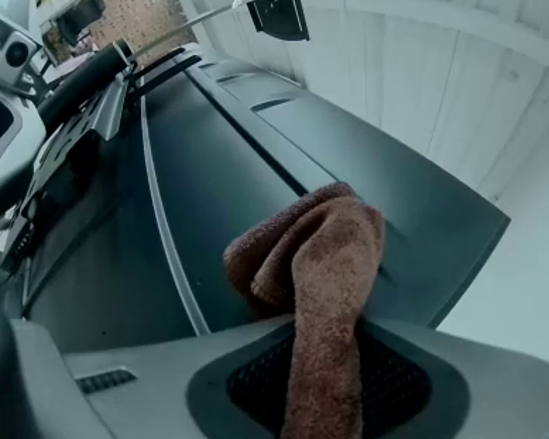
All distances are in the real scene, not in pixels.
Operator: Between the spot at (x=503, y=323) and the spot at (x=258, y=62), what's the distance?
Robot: Estimated: 4507 mm.
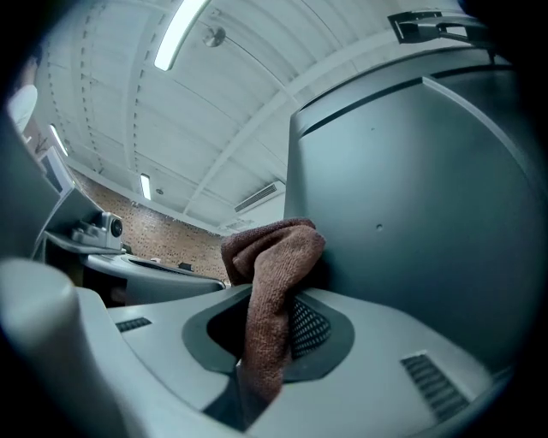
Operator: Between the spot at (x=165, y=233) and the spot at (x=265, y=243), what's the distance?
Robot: Estimated: 4400 mm.
